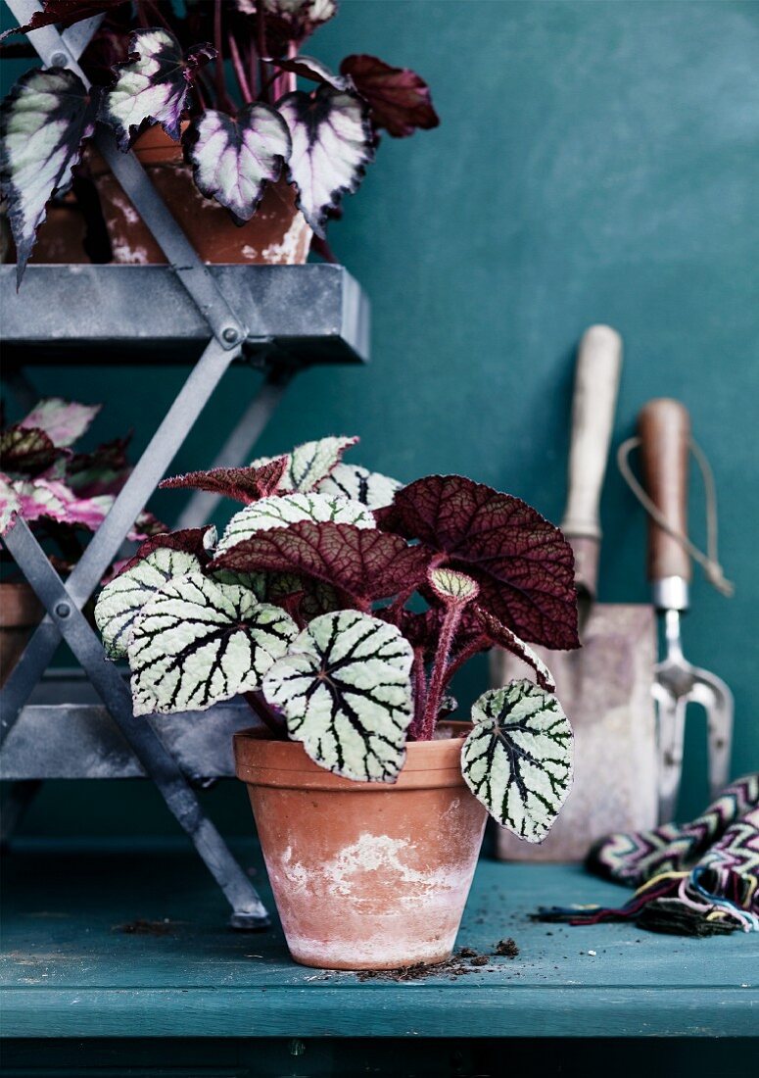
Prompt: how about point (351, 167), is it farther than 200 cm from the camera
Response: no

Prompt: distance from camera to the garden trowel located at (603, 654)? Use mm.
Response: It's 1094 mm away.

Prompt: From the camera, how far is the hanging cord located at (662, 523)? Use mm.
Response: Maybe 1098 mm.

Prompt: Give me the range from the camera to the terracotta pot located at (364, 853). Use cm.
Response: I'd estimate 79.7 cm.

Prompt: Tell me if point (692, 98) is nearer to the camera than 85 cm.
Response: no

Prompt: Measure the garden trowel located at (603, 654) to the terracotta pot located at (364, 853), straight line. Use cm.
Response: I get 34.1 cm.

